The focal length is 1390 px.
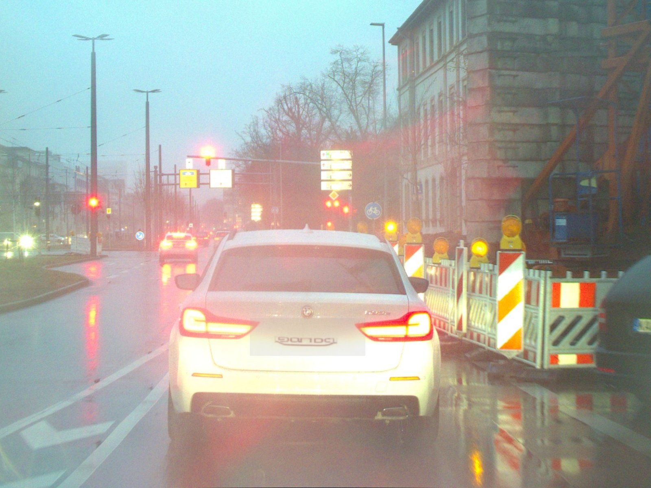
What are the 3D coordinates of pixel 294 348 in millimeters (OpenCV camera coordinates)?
(-181, 617, 8252)

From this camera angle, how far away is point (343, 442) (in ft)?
27.1

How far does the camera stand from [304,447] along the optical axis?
27.3 feet

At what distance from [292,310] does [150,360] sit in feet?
2.91

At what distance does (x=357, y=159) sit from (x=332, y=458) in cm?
6874

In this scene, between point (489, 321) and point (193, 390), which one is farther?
point (489, 321)

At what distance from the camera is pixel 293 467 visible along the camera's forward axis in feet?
27.1

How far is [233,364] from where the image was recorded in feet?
27.2

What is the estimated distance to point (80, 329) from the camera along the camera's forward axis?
27.7ft

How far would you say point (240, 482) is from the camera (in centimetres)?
819

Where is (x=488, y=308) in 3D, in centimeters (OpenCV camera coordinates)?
(169, 66, 1448)

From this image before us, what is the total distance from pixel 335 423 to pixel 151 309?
1.28 m

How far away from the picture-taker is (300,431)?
324 inches

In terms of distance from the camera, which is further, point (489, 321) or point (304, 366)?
point (489, 321)

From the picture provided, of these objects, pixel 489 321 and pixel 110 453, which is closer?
pixel 110 453

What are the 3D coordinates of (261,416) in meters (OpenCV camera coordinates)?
(-0.38, 1.01, 8.23)

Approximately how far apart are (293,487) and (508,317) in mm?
6521

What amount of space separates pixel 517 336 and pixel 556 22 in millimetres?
8177

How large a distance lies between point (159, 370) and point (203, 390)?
289 millimetres

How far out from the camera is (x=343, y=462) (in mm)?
8250

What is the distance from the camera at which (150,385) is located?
8.22 meters
